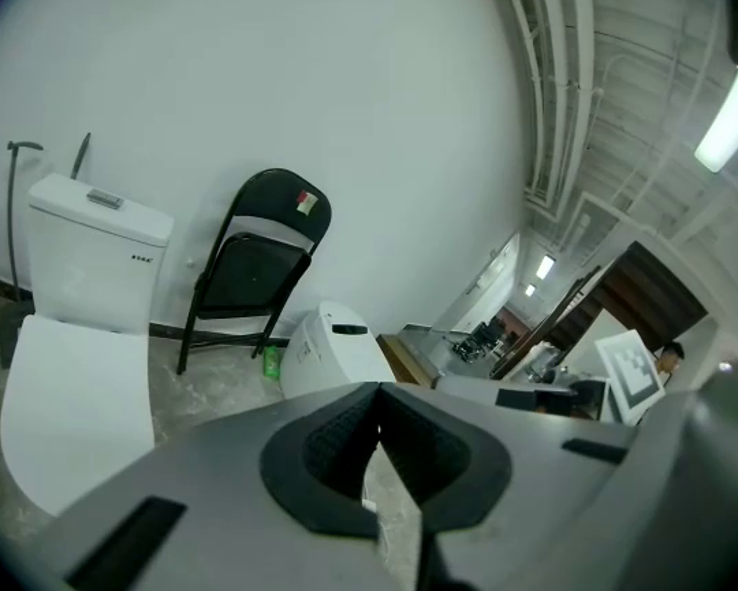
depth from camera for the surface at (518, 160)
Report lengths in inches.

59.1 in

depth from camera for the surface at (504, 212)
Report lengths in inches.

81.0 in

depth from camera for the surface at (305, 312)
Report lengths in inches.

51.0 in

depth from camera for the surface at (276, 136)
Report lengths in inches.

23.0 in

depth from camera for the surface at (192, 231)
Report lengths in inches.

24.8 in

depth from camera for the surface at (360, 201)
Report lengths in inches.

38.5 in

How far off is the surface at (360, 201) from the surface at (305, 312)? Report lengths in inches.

29.7 in

